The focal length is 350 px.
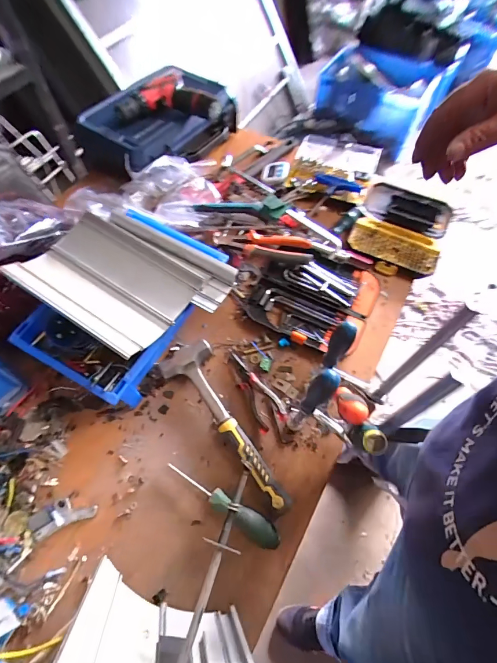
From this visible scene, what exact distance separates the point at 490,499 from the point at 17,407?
24.98 inches

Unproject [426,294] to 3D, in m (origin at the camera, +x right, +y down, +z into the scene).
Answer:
(0.742, -0.154, 1.463)

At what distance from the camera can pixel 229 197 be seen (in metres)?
0.763

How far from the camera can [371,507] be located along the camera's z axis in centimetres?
109.8

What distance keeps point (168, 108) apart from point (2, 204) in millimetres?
406

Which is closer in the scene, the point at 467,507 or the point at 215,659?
the point at 467,507

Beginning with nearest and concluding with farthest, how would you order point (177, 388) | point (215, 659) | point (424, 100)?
point (215, 659) → point (177, 388) → point (424, 100)

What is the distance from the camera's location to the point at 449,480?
0.320m

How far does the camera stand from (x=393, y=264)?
2.296 ft

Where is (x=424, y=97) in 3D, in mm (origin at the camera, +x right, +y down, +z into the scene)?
(863, -1144, 1714)

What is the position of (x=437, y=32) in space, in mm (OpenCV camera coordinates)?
(879, -1390, 1628)

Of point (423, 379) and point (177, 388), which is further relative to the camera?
point (423, 379)

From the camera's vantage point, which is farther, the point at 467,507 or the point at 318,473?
the point at 318,473

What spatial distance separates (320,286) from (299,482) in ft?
1.134

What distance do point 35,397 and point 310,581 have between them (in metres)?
0.899

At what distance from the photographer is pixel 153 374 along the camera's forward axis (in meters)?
0.607

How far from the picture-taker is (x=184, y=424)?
0.568 meters

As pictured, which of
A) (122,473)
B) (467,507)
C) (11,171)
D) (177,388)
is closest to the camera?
(467,507)

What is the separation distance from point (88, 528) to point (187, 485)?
0.147 meters

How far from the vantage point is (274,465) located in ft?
1.763

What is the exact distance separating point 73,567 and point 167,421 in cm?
22.2

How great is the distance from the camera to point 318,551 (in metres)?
1.038

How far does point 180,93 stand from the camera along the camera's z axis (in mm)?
759
